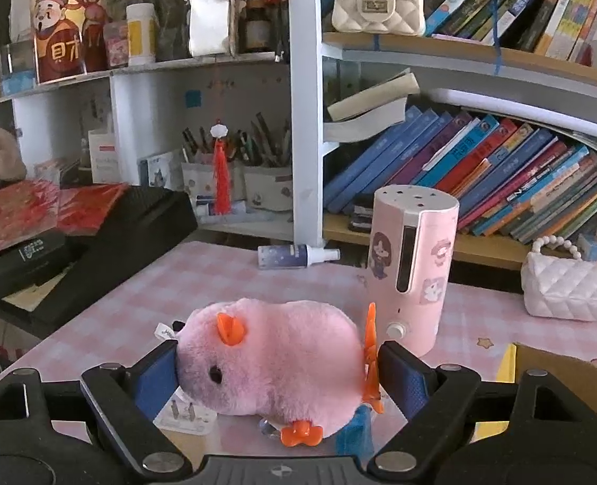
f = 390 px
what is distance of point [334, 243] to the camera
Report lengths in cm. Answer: 63.5cm
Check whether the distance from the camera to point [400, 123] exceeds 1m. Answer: No
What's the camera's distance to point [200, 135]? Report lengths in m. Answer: 0.828m
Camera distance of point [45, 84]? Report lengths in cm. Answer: 70.3cm
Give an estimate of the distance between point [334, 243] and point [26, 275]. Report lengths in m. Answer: 0.478m
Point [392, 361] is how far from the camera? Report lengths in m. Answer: 0.112m
